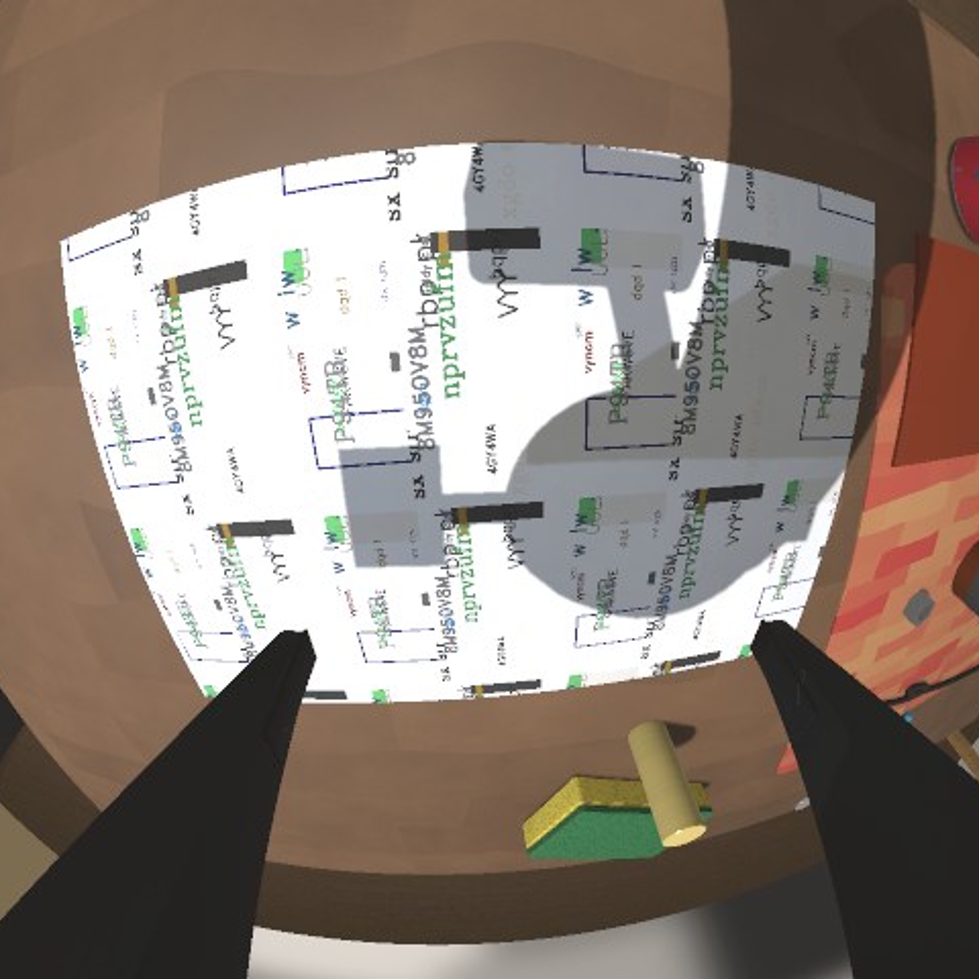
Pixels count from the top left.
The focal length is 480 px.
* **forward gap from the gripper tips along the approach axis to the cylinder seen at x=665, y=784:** 3.5 centimetres.
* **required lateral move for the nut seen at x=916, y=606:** Right.
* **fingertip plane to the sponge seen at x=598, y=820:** 4.4 centimetres.
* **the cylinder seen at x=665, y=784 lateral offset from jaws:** Right 6.9 centimetres.
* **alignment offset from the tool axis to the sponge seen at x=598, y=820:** Right 4.7 centimetres / down 19.4 centimetres.
